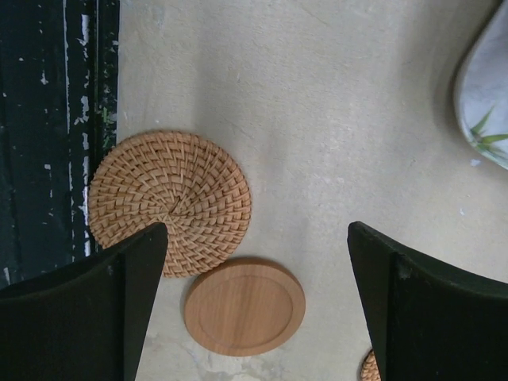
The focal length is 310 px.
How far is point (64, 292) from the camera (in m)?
0.072
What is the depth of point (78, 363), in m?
0.078
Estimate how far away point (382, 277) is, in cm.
10.8
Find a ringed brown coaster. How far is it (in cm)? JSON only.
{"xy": [170, 178], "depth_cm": 18.3}
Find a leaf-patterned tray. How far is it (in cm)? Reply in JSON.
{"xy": [482, 81], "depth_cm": 18.3}
